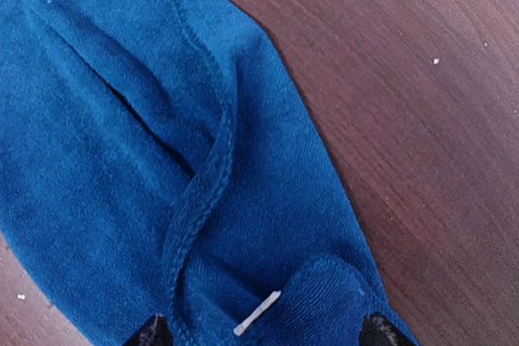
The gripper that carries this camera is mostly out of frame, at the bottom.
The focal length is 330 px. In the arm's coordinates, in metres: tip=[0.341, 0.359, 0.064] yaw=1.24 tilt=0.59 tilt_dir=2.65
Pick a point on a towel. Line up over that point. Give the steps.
Towel: at (156, 176)
Spot straight below the gripper: (258, 305)
Offset right in the image ≈ -0.044 m
Offset up in the image ≈ 0.055 m
Image right, in the arm's axes = (cos(yaw), sin(yaw)) = (cos(1.24), sin(1.24)) = (0.325, 0.946)
Image up, in the arm's axes = (-sin(yaw), cos(yaw)) = (-0.946, 0.325)
Move = offset right × image right + offset up × image up = -0.044 × (0.325, 0.946) + 0.055 × (-0.946, 0.325) = (-0.066, -0.024) m
Goal = tip + move = (0.341, 0.359) + (-0.066, -0.024) = (0.275, 0.335) m
Length of the move = √((-0.066)² + (-0.024)²) = 0.070 m
Lined up before moving (within 0.02 m)? 0.070 ≥ 0.02, so no
